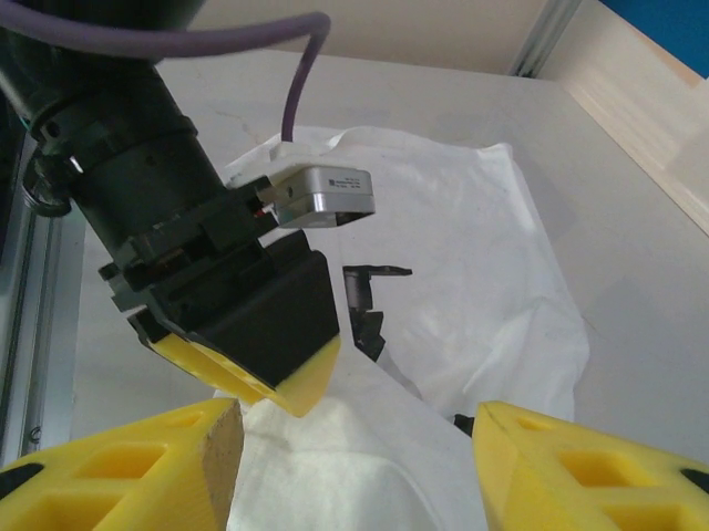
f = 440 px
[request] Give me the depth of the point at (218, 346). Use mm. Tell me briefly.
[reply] Approximately 147 mm.
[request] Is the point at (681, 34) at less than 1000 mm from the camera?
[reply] Yep
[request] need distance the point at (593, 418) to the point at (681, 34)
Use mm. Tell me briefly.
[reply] Roughly 539 mm.
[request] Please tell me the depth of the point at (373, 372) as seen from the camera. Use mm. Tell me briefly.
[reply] Approximately 278 mm.
